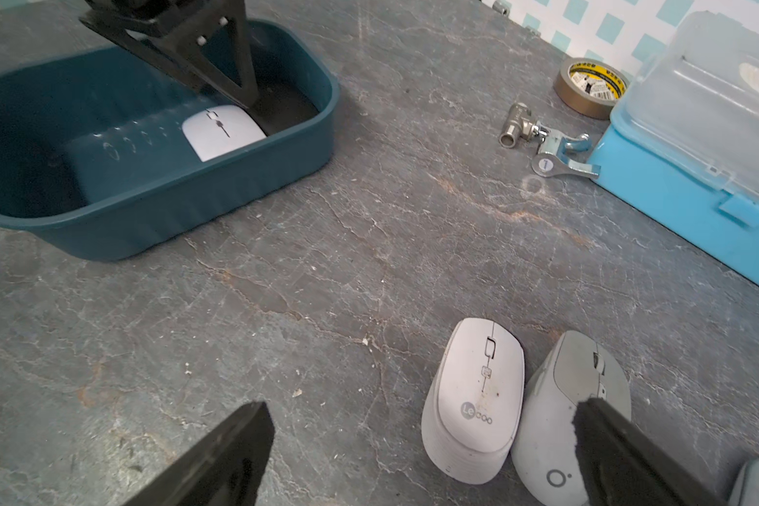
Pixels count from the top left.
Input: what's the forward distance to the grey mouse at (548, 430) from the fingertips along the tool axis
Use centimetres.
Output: 6.9
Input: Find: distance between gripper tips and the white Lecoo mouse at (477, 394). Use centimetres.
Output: 12.6
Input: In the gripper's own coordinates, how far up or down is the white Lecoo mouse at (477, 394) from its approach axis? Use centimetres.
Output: 8.7 down
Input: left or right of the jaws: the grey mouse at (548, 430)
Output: right
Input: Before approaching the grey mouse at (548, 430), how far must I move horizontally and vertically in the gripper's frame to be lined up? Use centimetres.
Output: 7.6 right, 9.8 down
